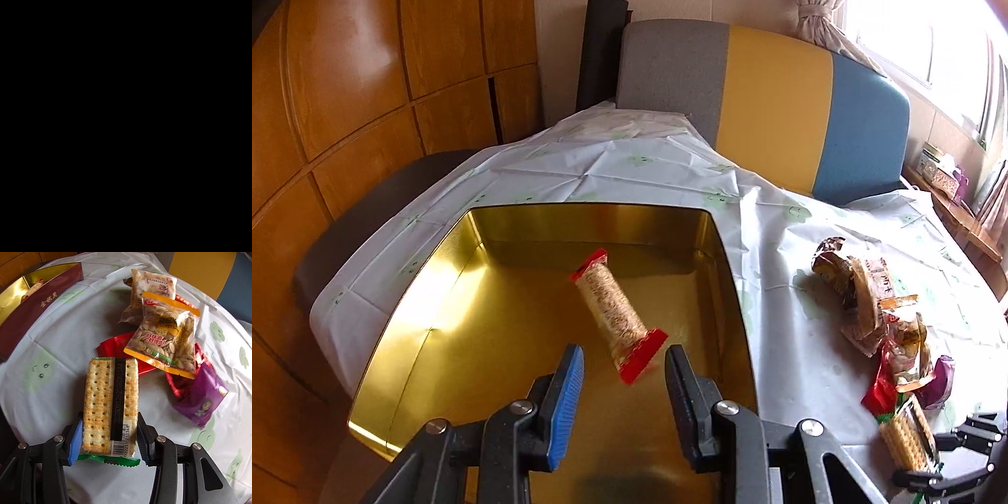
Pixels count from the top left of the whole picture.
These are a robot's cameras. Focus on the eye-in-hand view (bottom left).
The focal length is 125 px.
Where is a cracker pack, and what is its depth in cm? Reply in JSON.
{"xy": [110, 394], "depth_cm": 10.4}
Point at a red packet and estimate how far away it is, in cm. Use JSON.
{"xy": [116, 346], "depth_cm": 13.9}
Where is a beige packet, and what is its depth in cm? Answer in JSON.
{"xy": [150, 287], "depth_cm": 12.6}
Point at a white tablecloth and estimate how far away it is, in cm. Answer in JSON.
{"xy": [69, 331], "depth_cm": 16.6}
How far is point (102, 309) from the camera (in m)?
0.179
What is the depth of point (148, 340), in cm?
11.8
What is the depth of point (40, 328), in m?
0.178
